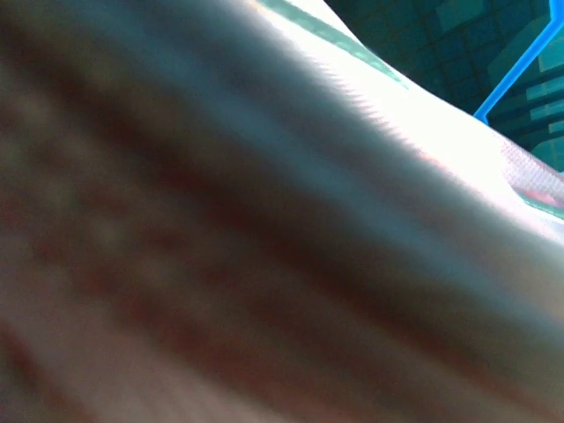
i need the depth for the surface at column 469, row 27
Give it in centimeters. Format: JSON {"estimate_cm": 41.4}
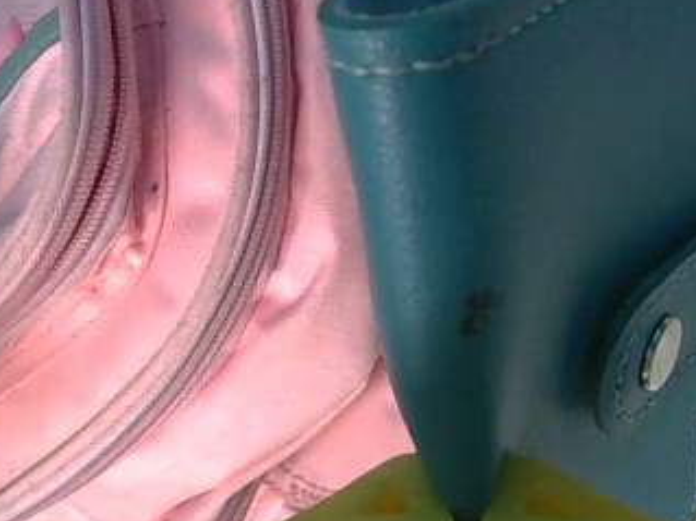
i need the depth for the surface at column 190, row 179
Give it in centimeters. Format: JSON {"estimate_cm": 20.7}
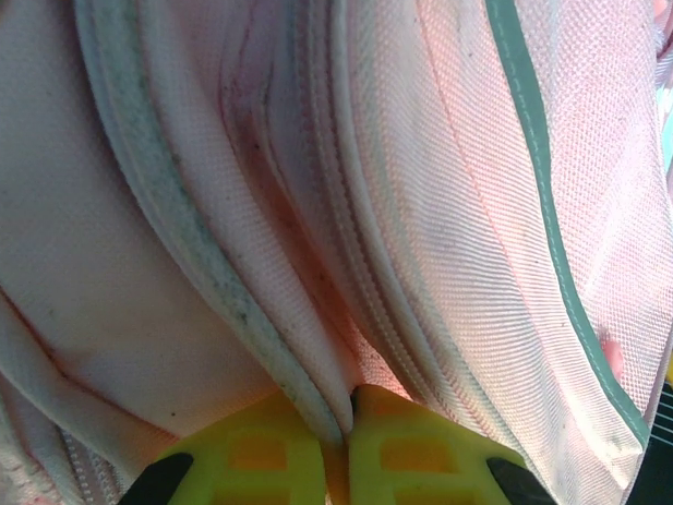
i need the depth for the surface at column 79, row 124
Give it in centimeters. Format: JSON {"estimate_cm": 6.7}
